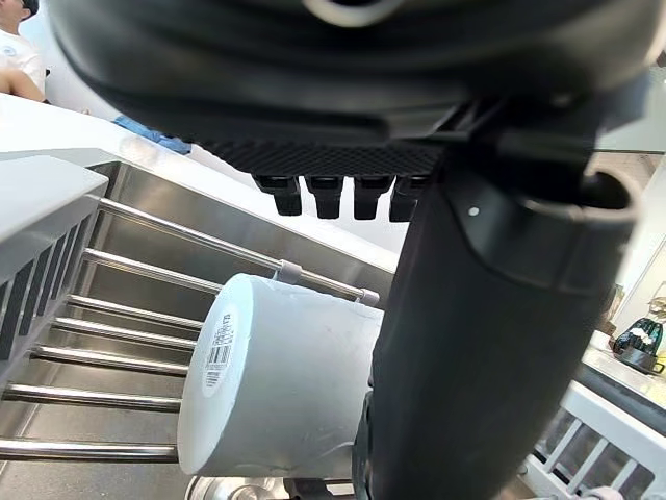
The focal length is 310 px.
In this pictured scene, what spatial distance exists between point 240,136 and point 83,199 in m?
0.120

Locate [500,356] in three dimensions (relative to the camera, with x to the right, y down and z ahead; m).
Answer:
(0.026, 0.016, 0.053)

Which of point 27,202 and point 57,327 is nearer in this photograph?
point 27,202

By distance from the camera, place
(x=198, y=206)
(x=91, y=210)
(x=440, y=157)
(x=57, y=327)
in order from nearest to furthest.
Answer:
1. (x=440, y=157)
2. (x=91, y=210)
3. (x=57, y=327)
4. (x=198, y=206)

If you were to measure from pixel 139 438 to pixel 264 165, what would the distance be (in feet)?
0.613

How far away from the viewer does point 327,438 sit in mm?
108

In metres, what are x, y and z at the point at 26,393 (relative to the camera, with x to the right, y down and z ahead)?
(-0.161, 0.065, 0.153)

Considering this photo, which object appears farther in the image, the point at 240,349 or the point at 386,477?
the point at 240,349

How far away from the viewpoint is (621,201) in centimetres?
4.9

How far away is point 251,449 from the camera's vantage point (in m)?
0.098

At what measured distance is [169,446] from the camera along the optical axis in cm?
16.3

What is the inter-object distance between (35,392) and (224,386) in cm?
13.3

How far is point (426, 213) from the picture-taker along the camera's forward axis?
5.9 cm

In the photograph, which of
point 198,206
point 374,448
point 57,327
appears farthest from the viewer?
point 198,206

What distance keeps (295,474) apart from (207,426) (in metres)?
0.034

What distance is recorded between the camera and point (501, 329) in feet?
0.170

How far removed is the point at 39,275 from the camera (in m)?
0.128

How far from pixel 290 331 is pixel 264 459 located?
41 mm

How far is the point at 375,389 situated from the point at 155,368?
17.0cm

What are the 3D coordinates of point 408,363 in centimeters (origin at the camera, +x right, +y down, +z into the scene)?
(1.3, 2.1, 6.6)

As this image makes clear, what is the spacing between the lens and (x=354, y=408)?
0.112 metres

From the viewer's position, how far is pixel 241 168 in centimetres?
7.8

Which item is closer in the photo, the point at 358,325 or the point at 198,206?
the point at 358,325
